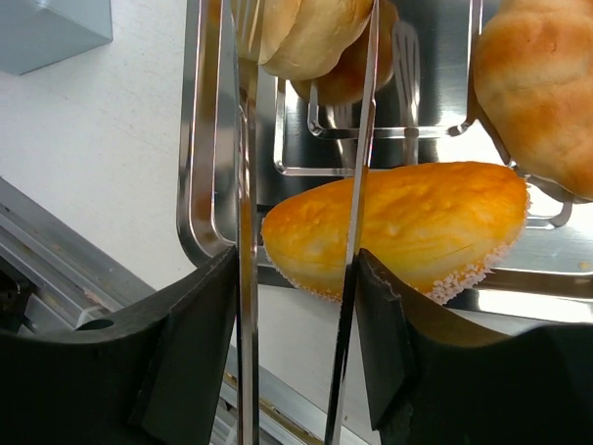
pixel of the tray = <201, 171>
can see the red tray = no
orange pastry position in the image = <421, 229>
bun in view = yes
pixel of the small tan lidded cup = small tan lidded cup not found
